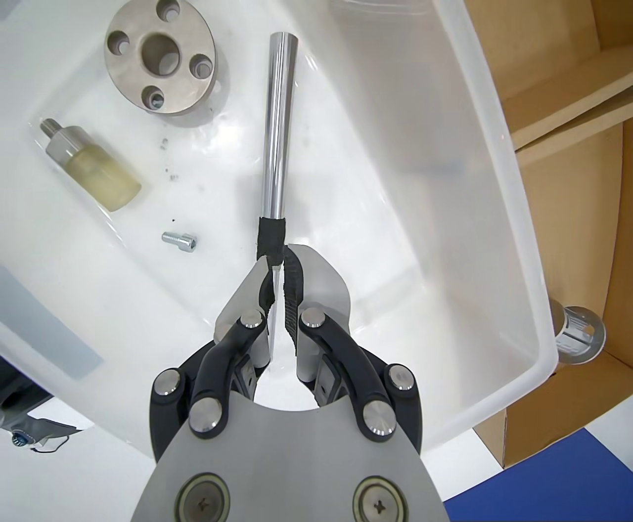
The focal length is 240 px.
In the real scene, the spot at pixel (x=308, y=117) and the spot at pixel (x=547, y=118) are separated by 136 mm, point to point.
Between the steel rod located at (x=278, y=123) and the spot at pixel (x=231, y=188), the nearer to the camera turns out to be the steel rod located at (x=278, y=123).
Going straight from the steel rod located at (x=278, y=123) to the spot at pixel (x=73, y=216) covers 151 mm.
The spot at pixel (x=50, y=142) appears at a camera distance of 126 mm.
Measured from the camera, the spot at pixel (x=73, y=216) is 156 mm away.
The z-distance from the camera to the spot at pixel (x=308, y=117) is 155 mm.
The spot at pixel (x=185, y=381) sits 70 mm from the camera.
